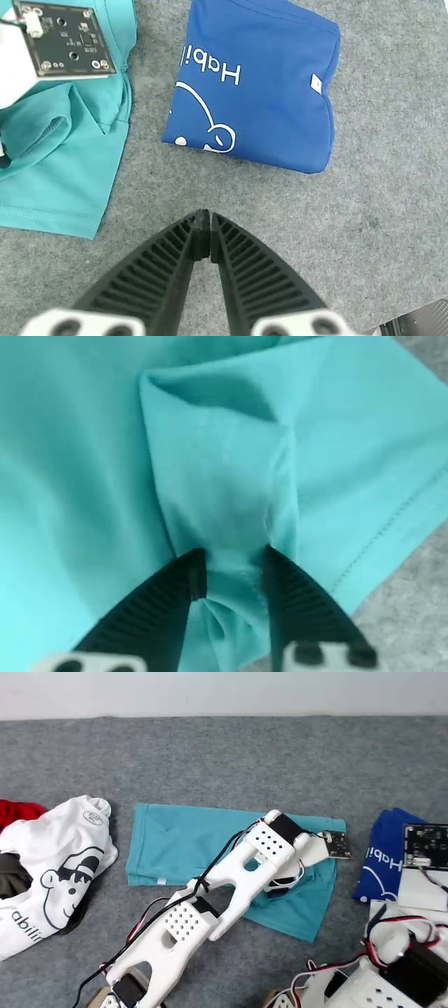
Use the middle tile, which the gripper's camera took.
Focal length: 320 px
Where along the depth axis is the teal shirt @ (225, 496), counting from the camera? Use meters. Estimated at 0.118 m.
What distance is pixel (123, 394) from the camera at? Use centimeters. I'd say 10.6 cm.
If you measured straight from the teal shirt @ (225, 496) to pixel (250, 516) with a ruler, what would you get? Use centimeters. About 1.3 cm apart.
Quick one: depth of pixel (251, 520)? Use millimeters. Close to 121 mm.
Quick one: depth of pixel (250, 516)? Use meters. Estimated at 0.121 m.
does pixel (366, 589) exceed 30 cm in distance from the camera no
